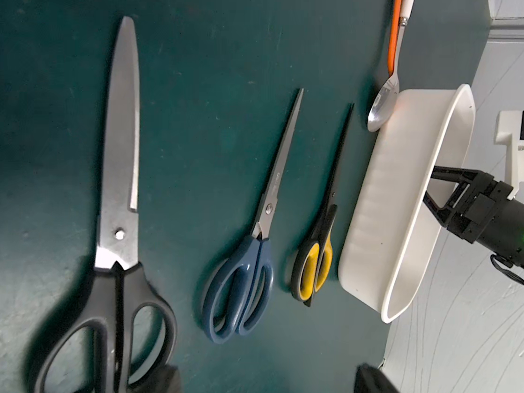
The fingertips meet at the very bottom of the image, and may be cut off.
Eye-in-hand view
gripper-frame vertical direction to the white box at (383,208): down
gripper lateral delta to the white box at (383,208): right 0.114m
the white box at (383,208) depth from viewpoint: 0.316m
